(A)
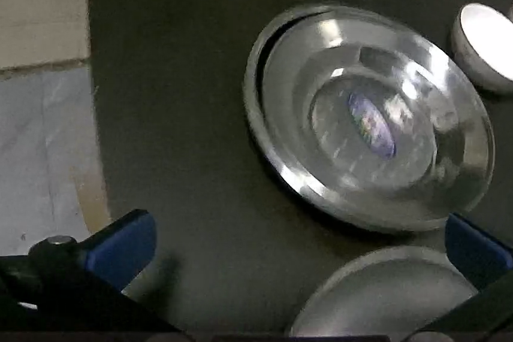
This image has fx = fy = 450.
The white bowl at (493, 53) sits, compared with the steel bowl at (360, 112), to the right in the photo.
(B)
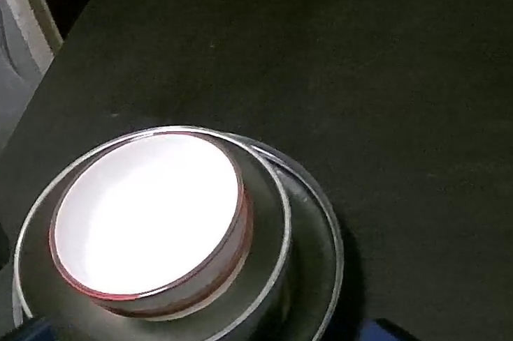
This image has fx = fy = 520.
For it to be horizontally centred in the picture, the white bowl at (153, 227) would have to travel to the right.
